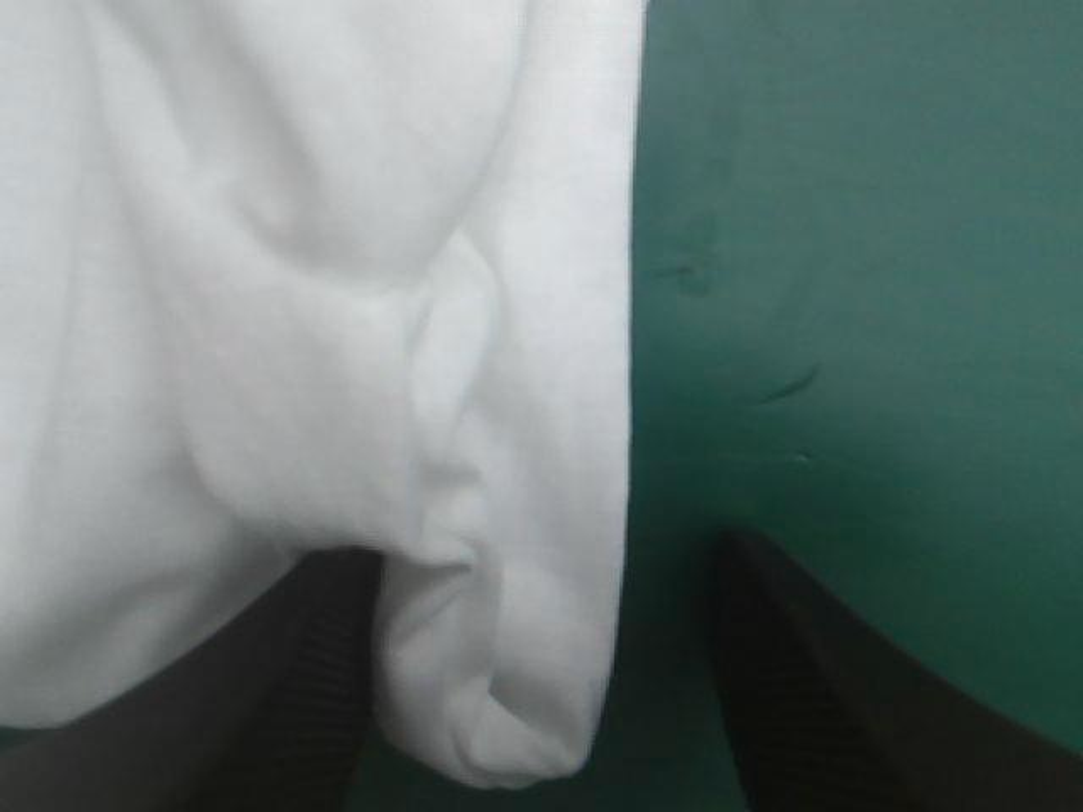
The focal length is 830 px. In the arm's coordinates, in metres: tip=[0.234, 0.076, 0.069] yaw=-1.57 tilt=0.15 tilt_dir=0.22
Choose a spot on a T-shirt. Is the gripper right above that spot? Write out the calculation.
T-shirt: at (256, 305)
Where the gripper would land: (549, 586)
Error right in the picture ≈ -0.036 m
Error up in the picture ≈ 0.042 m
Picture right, in the arm's axes = (cos(yaw), sin(yaw)) = (cos(-1.57), sin(-1.57)) = (0.001, -1.000)
Picture up, in the arm's axes = (-sin(yaw), cos(yaw)) = (1.000, 0.001)
Move = error right × picture right + error up × picture up = -0.036 × (0.001, -1.000) + 0.042 × (1.000, 0.001) = (0.042, 0.036) m
New position = tip + move = (0.234, 0.076) + (0.042, 0.036) = (0.276, 0.112) m
Distance to move = √(0.042² + 0.036²) = 0.055 m
Lined up (within 0.02 m)? 0.055 ≥ 0.02, so no
